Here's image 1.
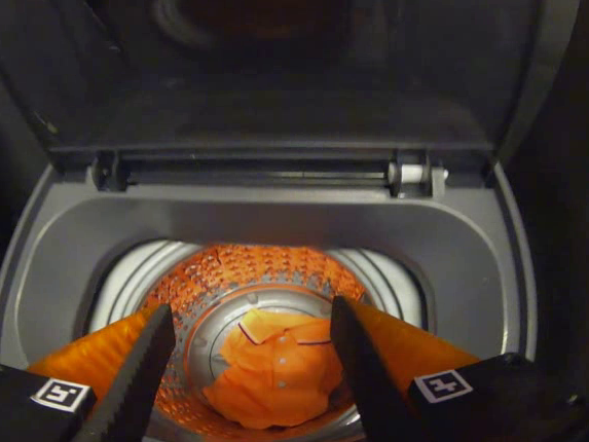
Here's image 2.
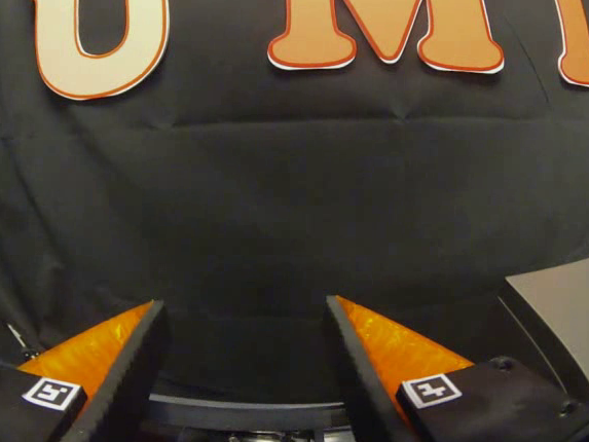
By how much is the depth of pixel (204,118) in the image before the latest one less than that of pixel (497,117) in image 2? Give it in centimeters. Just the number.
22.7
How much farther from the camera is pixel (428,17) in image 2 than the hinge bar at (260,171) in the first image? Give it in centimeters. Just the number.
15.6
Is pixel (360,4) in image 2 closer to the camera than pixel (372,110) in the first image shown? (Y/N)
N.
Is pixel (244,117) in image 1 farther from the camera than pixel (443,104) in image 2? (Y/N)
N.
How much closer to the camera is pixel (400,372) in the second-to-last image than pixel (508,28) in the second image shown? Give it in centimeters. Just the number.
26.2
